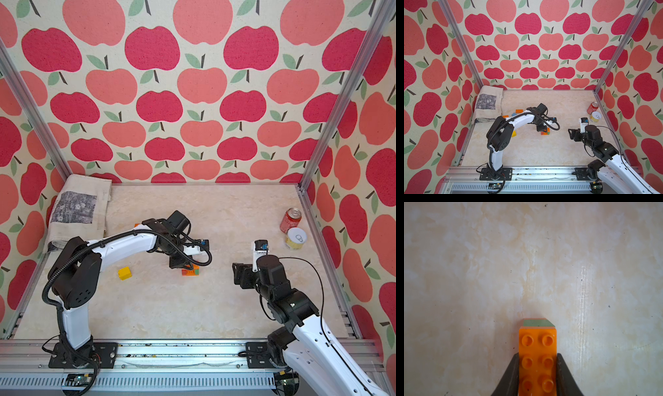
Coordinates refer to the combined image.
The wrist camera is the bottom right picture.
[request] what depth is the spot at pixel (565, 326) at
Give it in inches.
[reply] Depth: 6.1 in.
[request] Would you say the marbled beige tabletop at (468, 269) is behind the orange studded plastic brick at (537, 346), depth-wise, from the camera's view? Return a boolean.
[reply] True
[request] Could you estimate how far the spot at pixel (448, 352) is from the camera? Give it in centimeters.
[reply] Approximately 14.9 cm.
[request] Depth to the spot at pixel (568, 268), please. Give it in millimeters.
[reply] It's roughly 155 mm from the lens.
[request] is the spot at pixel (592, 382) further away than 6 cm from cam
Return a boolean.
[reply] True
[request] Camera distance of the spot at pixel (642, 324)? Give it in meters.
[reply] Somewhere near 0.158 m.
